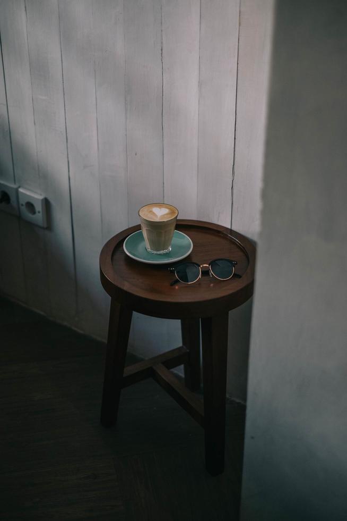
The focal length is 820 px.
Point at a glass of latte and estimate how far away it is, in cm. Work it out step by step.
Pixel: (158, 226)
Edges: (158, 202), (158, 253)
Apparent size = 253 - 202 = 51 px
Actual size ≈ 10.2 cm
Distance = focal length · actual size / apparent size = 820 · 10.2 / 51 = 164.0 cm
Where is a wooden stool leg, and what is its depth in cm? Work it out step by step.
Pixel: (215, 390)
Edges: (215, 317), (215, 475)
Apparent size = 475 - 317 = 158 px
Actual size ≈ 31.9 cm
Distance = focal length · actual size / apparent size = 820 · 31.9 / 158 = 165.6 cm
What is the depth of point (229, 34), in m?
1.60
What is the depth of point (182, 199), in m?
1.82
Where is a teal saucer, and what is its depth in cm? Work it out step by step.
Pixel: (155, 258)
Edges: (124, 249), (192, 249)
Apparent size = 192 - 124 = 68 px
Actual size ≈ 14.1 cm
Distance = focal length · actual size / apparent size = 820 · 14.1 / 68 = 170.0 cm
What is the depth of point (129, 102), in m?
1.80
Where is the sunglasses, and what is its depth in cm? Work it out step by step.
Pixel: (197, 272)
Edges: (169, 271), (234, 267)
Apparent size = √((234 - 169)² + (271 - 267)²) = 65 px
Actual size ≈ 12.9 cm
Distance = focal length · actual size / apparent size = 820 · 12.9 / 65 = 162.7 cm
